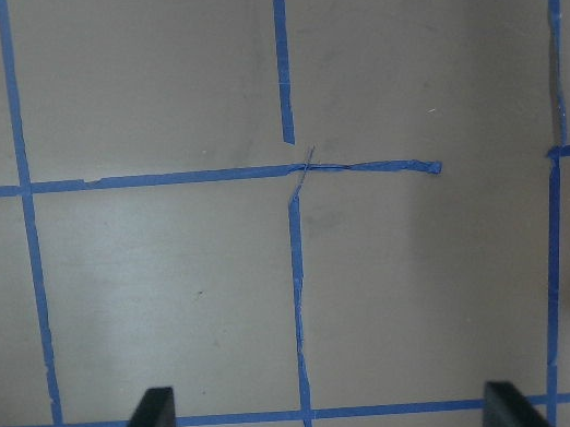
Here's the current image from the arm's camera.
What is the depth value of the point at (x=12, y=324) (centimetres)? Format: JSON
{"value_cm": 48.1}
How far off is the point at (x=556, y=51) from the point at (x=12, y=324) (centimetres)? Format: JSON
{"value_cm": 55.2}
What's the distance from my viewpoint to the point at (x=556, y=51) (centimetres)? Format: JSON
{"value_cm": 43.6}
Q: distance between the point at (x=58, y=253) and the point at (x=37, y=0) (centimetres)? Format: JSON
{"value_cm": 22.4}
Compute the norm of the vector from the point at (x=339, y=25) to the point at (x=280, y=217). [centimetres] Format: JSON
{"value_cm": 17.5}
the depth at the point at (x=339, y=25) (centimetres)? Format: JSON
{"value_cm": 43.6}
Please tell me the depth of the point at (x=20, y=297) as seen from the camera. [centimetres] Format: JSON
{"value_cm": 47.7}
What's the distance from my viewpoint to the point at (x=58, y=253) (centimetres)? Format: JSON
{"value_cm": 47.0}
